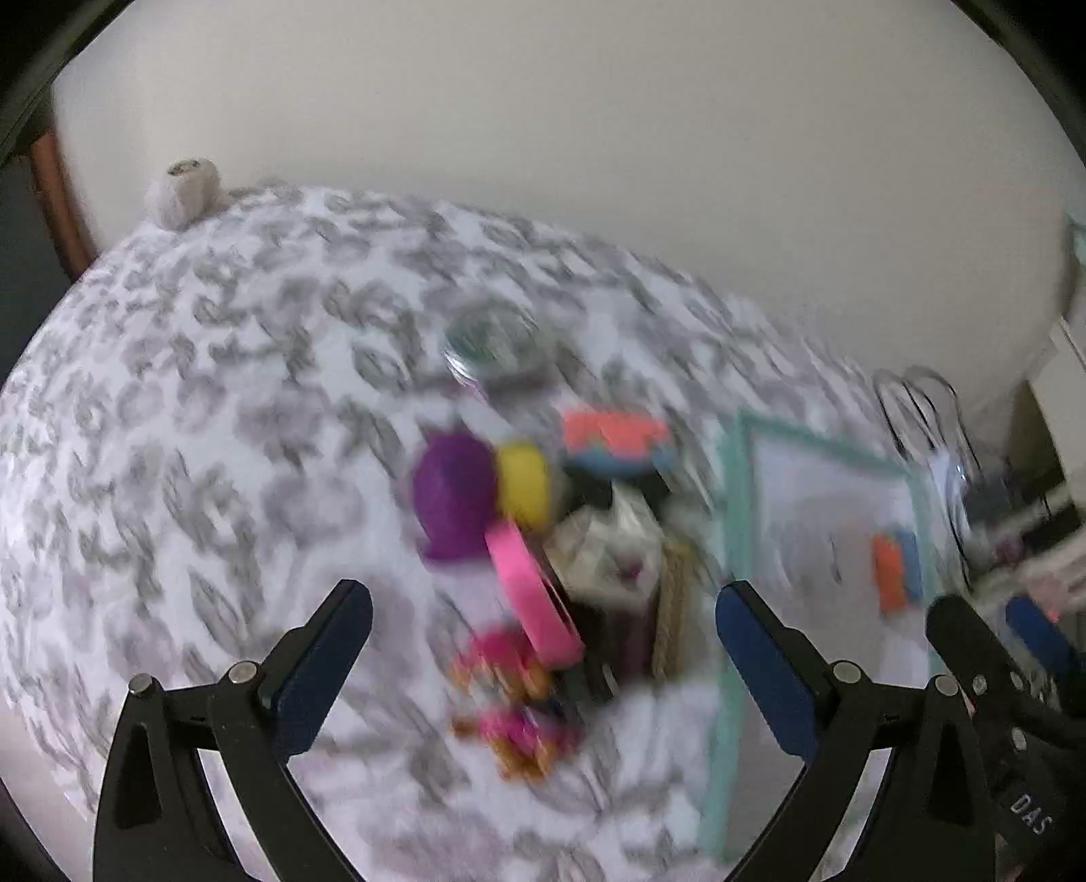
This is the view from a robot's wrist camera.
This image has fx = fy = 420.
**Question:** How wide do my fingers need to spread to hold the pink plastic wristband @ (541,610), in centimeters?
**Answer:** The pink plastic wristband @ (541,610): about 1.8 centimeters.

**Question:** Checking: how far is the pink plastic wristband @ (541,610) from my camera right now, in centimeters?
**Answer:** 16.1 centimeters or so.

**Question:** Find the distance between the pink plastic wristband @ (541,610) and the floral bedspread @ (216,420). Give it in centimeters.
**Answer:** I get 25.5 centimeters.

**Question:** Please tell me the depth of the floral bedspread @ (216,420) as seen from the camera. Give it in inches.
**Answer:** Roughly 9.0 inches from the viewpoint.

